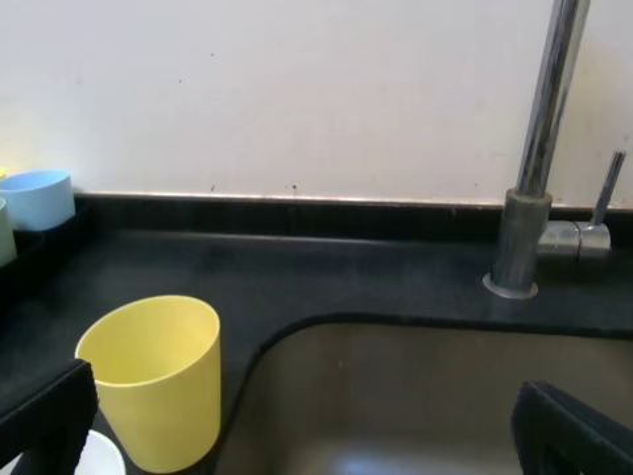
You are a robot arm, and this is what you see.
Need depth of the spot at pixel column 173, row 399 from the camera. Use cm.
About 22.4 centimeters.
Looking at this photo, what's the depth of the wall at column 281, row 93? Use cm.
Approximately 47.0 centimeters.
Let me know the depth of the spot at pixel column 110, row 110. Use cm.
The spot at pixel column 110, row 110 sits about 49.5 centimeters away.
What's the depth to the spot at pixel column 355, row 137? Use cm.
It's 48.3 centimeters away.
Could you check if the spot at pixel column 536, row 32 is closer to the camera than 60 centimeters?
yes
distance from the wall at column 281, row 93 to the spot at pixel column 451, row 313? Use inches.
About 11.3 inches, straight-line.
